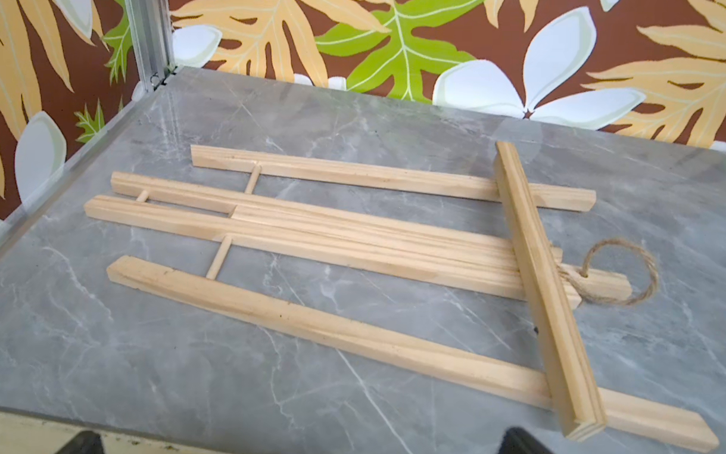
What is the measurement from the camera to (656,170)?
0.454 meters

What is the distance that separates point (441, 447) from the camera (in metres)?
0.215

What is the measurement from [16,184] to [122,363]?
0.755 feet

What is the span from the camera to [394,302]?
27.6 cm

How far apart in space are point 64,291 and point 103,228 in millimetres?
57

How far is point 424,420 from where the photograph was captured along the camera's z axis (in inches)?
8.78

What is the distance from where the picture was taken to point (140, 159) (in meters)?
0.332

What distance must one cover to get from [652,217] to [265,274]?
1.119ft

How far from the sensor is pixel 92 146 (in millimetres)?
407

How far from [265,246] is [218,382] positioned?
98 mm

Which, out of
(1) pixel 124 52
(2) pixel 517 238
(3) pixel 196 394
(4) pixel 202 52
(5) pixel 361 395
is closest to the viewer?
(3) pixel 196 394

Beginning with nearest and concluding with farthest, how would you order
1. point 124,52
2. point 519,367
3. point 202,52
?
point 519,367 → point 124,52 → point 202,52

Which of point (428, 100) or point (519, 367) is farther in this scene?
point (428, 100)

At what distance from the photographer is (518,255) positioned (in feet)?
0.966

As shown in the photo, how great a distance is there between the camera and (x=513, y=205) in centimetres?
31.3

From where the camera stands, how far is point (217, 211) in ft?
0.998

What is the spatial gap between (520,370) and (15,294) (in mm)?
309

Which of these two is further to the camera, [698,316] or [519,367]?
[698,316]

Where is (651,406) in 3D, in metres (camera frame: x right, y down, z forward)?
(0.152, 0.090, 0.244)

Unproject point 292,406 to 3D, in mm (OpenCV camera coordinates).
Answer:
(-39, 91, 212)

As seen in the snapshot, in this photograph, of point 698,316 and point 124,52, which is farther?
point 124,52

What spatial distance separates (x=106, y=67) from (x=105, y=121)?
0.189 ft

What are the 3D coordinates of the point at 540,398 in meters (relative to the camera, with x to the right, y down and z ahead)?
(0.095, 0.089, 0.240)
